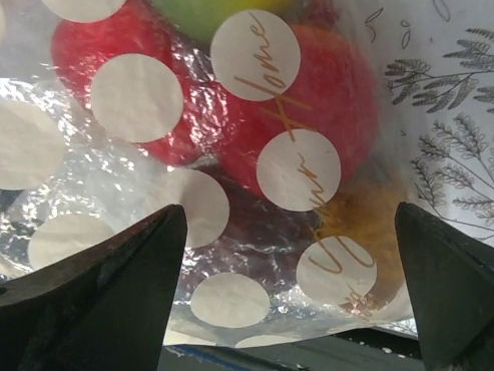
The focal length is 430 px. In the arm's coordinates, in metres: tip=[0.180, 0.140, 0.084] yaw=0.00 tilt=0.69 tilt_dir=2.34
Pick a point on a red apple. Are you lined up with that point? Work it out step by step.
Red apple: at (133, 33)
Where the gripper would land if lowered straight down: (290, 212)
Offset right in the picture ≈ -0.046 m
Offset up in the picture ≈ 0.059 m
Picture right, in the arm's axes = (cos(yaw), sin(yaw)) = (cos(0.00), sin(0.00)) = (1.000, 0.000)
Picture up, in the arm's axes = (-sin(yaw), cos(yaw)) = (0.000, 1.000)
Move = offset right × picture right + offset up × picture up = -0.046 × (1.000, 0.000) + 0.059 × (0.000, 1.000) = (-0.046, 0.059) m
Goal = tip + move = (0.180, 0.140) + (-0.046, 0.059) = (0.134, 0.199) m
Length of the move = √((-0.046)² + 0.059²) = 0.075 m
Lined up (within 0.02 m)? 0.075 ≥ 0.02, so no
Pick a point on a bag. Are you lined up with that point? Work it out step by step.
Bag: at (127, 71)
Where the gripper would land if lowered straight down: (290, 212)
Offset right in the picture ≈ -0.048 m
Offset up in the picture ≈ 0.047 m
Picture right, in the arm's axes = (cos(yaw), sin(yaw)) = (cos(0.00), sin(0.00)) = (1.000, 0.000)
Picture up, in the arm's axes = (-sin(yaw), cos(yaw)) = (0.000, 1.000)
Move = offset right × picture right + offset up × picture up = -0.048 × (1.000, 0.000) + 0.047 × (0.000, 1.000) = (-0.048, 0.047) m
Goal = tip + move = (0.180, 0.140) + (-0.048, 0.047) = (0.132, 0.187) m
Length of the move = √((-0.048)² + 0.047²) = 0.067 m
Lined up (within 0.02 m)? 0.067 ≥ 0.02, so no
